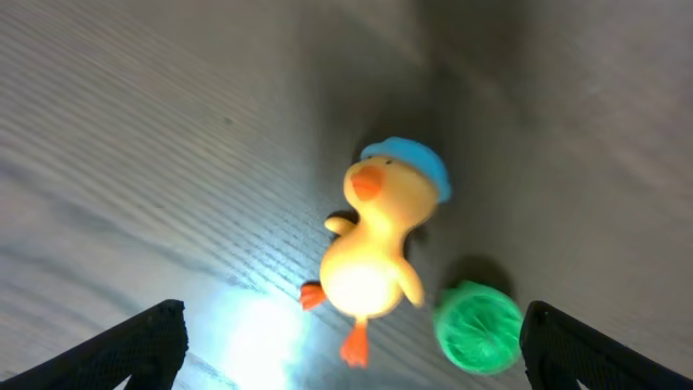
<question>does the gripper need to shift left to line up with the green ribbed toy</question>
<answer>No.</answer>
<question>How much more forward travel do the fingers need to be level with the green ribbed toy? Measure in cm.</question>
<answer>8.5</answer>
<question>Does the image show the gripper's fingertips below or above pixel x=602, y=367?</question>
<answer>Above.</answer>
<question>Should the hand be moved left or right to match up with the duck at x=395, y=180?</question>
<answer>right</answer>
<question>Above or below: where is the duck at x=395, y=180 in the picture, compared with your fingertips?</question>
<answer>Above.</answer>
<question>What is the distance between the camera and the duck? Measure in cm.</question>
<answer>18.3</answer>
